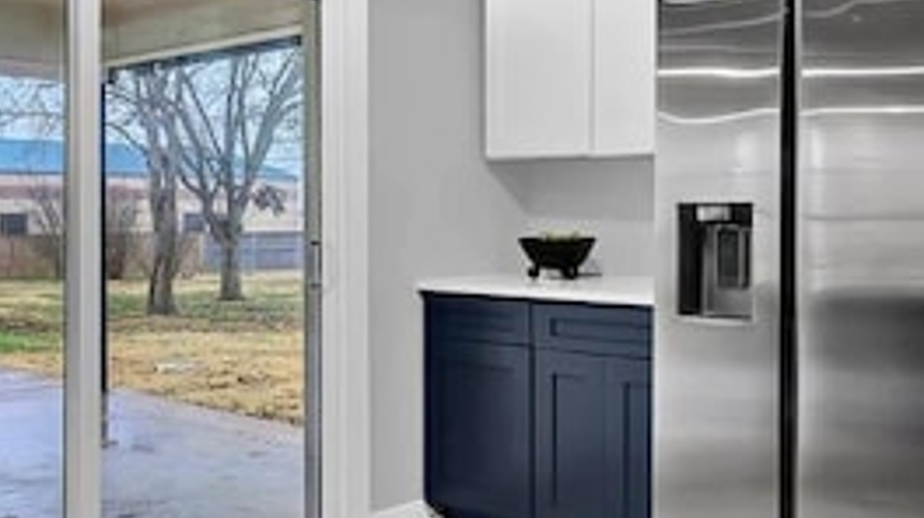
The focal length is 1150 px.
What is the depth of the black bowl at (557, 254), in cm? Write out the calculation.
Edges: (518, 243), (595, 242)
Real size ≈ 29.0 cm
Size in pixels = √((595 - 518)² + (243 - 242)²) = 77 px
Depth = focal length · real size / size in pixels = 1150 · 29.0 / 77 = 433.1 cm
